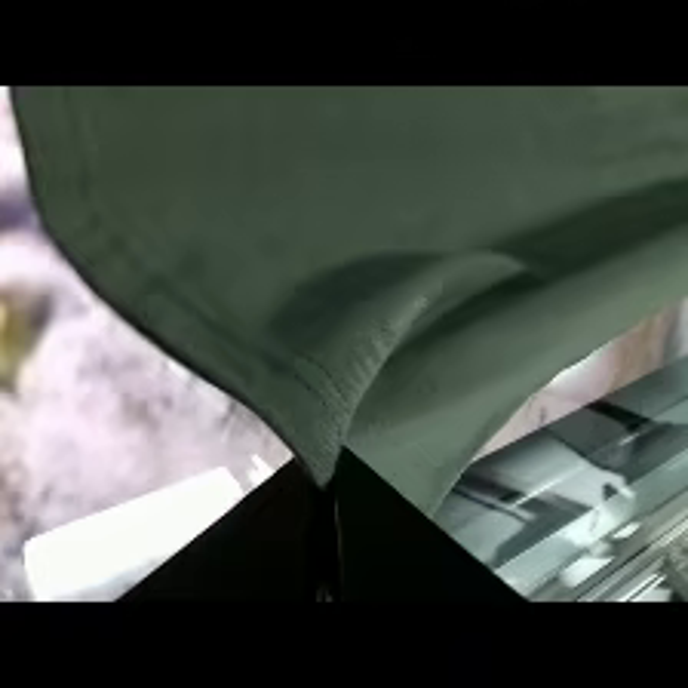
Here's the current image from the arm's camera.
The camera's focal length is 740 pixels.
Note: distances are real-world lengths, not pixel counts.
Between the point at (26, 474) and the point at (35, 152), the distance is 0.11m.
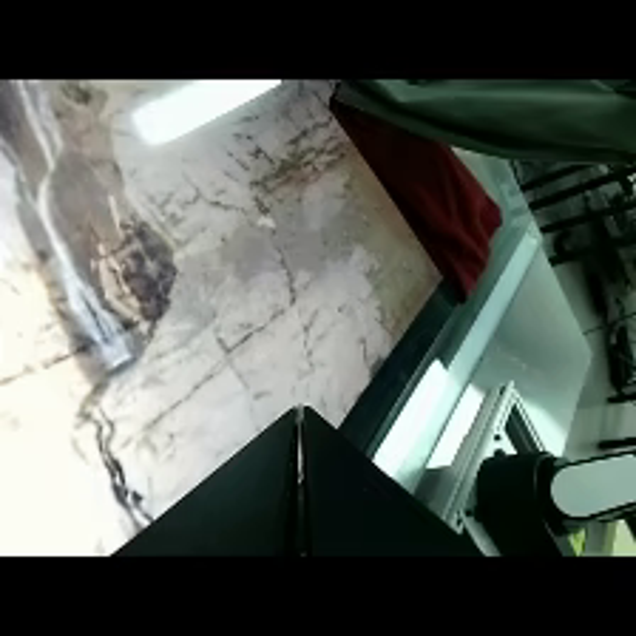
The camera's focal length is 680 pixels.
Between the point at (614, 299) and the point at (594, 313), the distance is 0.38m.
